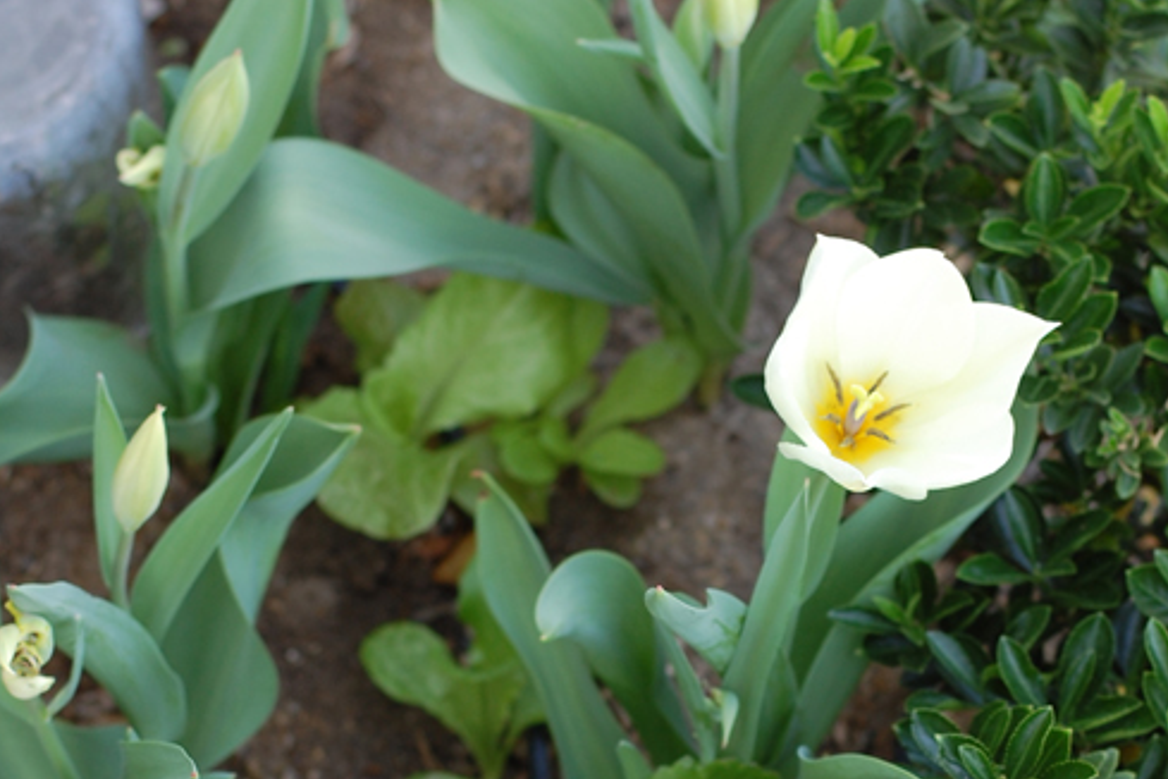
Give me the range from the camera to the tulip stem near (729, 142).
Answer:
81.0 centimetres
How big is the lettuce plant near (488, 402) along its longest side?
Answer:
13.0 centimetres
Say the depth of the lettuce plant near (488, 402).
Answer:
88.5 centimetres
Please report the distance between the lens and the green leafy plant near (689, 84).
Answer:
79.1 centimetres
